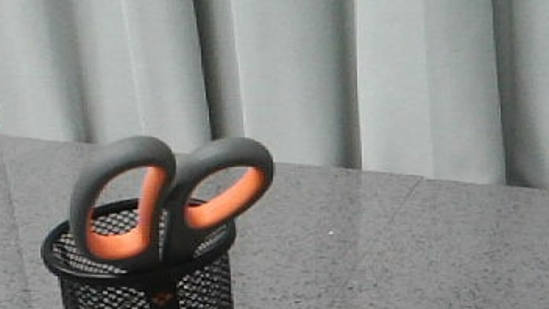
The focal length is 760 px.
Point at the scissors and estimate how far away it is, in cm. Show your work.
Location: (147, 248)
Endpoints: (71, 203), (250, 206)
Apparent span = √((250 − 71)² + (206 − 203)²) = 179 px
True span ≈ 6.9 cm
Distance = focal length × true span ÷ apparent span = 760 × 6.9 ÷ 179 = 29.3 cm
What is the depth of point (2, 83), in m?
0.828
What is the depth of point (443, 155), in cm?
65.2
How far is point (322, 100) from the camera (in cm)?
69.7
